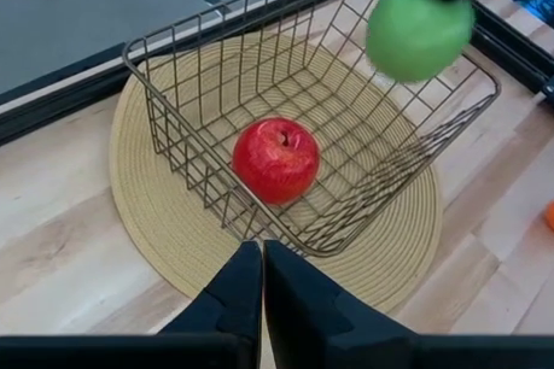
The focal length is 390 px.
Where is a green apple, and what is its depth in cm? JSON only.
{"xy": [419, 30], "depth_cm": 29.0}
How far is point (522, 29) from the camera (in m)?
0.662
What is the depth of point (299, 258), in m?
0.092
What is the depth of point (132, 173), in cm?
38.7
